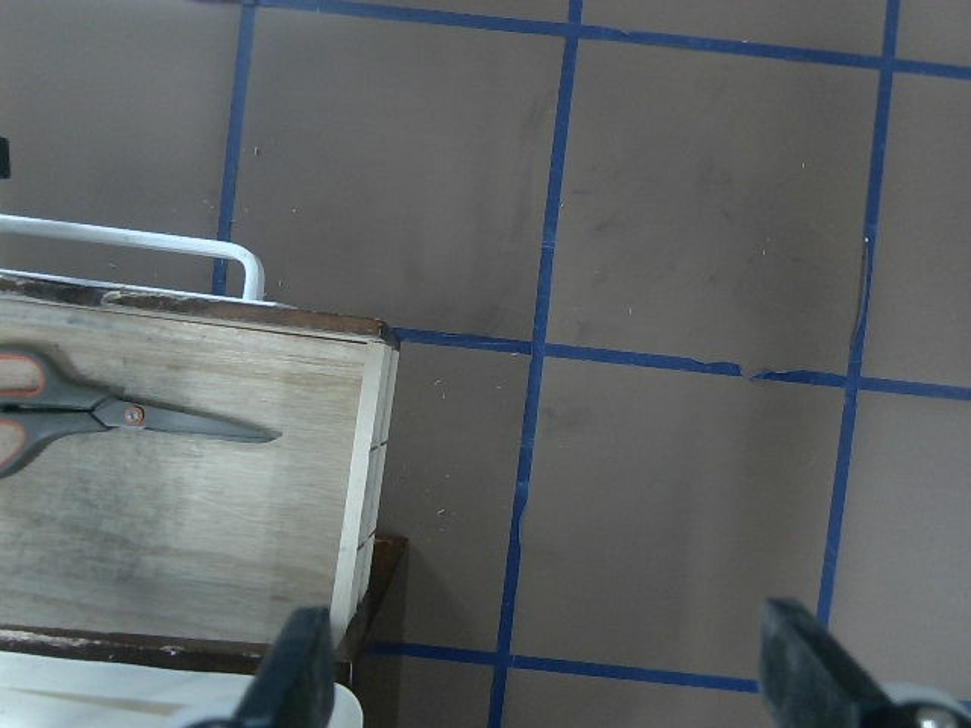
The alignment correction needed for the scissors seen at 52,408 in the tool frame is 266 mm to the left and 7 mm up.
From the fingertips, the distance to the handle seen at 28,226 comes to 368 mm.
In this image, the depth of the scissors seen at 52,408 is roughly 406 mm.
